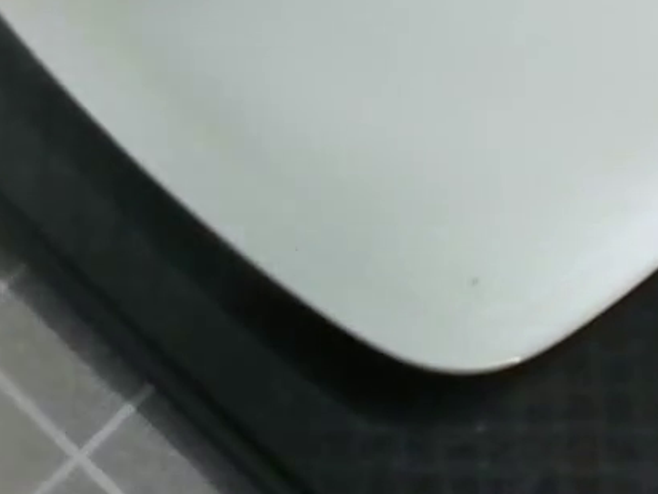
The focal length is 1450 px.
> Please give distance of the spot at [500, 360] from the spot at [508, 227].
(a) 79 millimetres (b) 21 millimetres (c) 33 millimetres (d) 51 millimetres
(d) 51 millimetres
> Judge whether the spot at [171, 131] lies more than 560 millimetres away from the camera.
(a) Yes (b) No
(b) No
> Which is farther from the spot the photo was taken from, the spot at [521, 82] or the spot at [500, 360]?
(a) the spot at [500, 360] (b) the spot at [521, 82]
(b) the spot at [521, 82]
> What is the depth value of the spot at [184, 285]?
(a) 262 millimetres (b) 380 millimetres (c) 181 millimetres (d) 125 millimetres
(b) 380 millimetres
